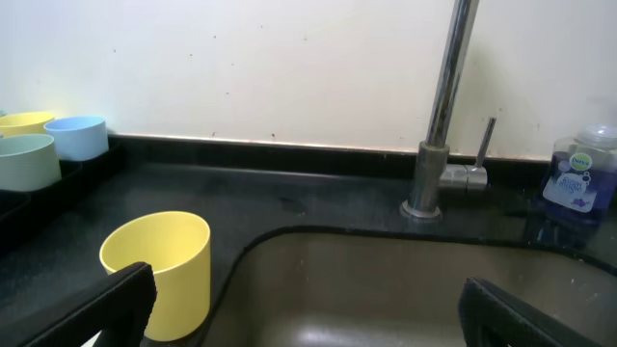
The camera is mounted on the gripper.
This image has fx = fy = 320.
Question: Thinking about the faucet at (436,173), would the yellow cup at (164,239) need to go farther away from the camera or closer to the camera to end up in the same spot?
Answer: farther

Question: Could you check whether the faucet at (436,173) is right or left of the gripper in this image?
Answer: right

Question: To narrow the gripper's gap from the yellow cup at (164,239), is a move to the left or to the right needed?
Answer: left

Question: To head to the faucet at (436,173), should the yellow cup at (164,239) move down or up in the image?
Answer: up

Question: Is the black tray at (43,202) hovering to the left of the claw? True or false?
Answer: true

